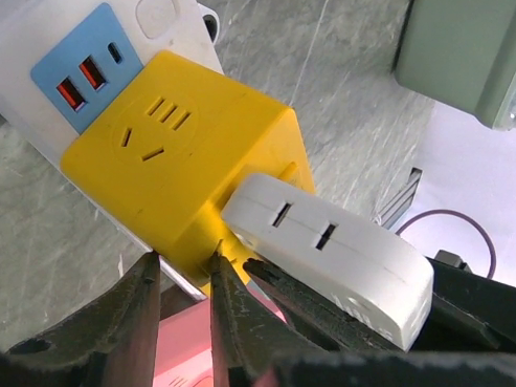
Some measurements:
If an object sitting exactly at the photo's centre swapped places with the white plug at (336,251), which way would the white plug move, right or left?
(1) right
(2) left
(2) left
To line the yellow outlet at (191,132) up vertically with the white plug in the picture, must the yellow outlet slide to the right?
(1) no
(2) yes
(2) yes
